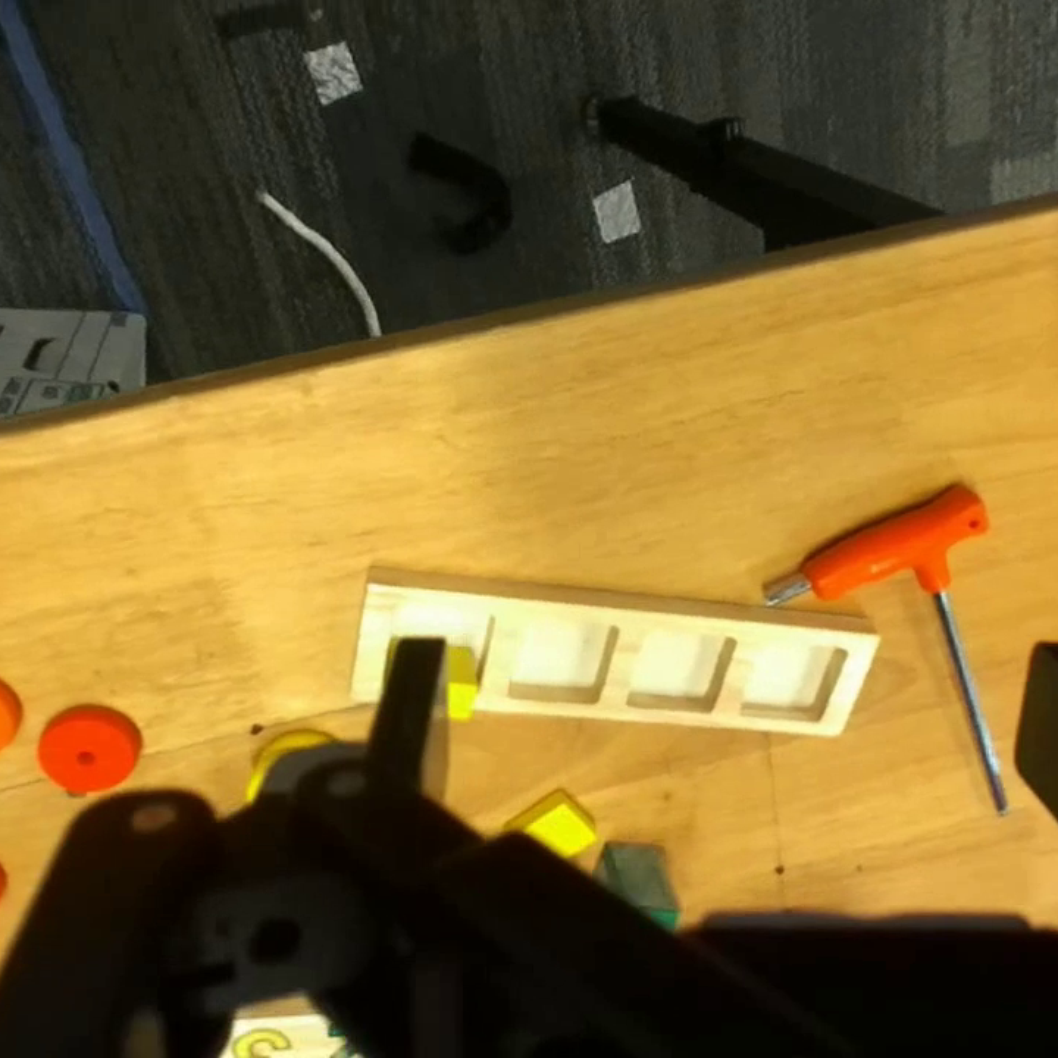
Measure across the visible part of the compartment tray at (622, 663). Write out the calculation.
Actual size: about 21.5 cm
Edge pixels: (359, 634), (865, 684)
Apparent size = sqrt((865 - 359)^2 + (684 - 634)^2) = 508 px
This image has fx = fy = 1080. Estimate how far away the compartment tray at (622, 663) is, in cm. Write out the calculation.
Distance = focal length * actual size / apparent size = 1080 * 21.5 / 508 = 45.7 cm
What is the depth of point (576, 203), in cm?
123.9
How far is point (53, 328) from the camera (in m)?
1.14
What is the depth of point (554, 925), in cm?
8.6
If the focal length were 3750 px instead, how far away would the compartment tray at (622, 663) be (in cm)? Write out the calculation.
Distance = focal length * actual size / apparent size = 3750 * 21.5 / 508 = 158.7 cm
